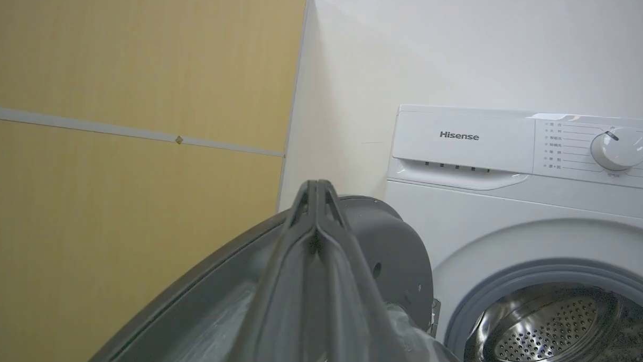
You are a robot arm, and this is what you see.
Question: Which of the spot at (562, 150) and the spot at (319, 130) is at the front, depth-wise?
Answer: the spot at (562, 150)

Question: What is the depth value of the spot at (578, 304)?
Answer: 60.5 centimetres

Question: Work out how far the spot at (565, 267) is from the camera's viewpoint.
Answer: 36.1 centimetres

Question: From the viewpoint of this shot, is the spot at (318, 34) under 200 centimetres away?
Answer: yes

